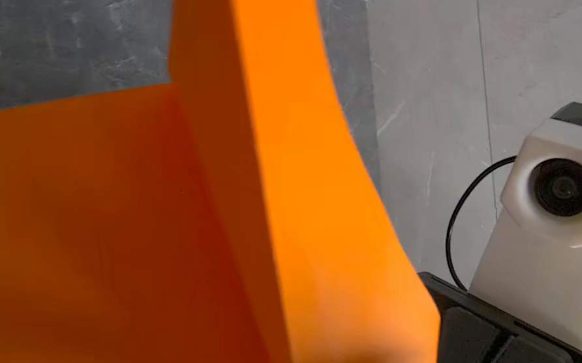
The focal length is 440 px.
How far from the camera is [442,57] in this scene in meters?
0.754

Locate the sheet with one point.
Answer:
(37, 258)

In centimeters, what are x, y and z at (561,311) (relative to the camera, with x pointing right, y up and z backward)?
(10.5, -4.7, -15.9)

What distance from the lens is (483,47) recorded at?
0.727 metres

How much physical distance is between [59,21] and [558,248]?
0.738 feet

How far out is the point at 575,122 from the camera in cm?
14.3

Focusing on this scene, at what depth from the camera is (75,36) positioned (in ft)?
0.707

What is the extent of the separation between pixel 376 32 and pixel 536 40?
26.4cm

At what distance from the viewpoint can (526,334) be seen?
154 mm

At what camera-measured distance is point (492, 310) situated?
0.173 m

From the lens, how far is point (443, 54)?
0.754 meters

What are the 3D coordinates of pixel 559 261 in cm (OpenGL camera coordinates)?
(9.9, -2.8, -15.2)

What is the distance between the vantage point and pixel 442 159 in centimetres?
74.9
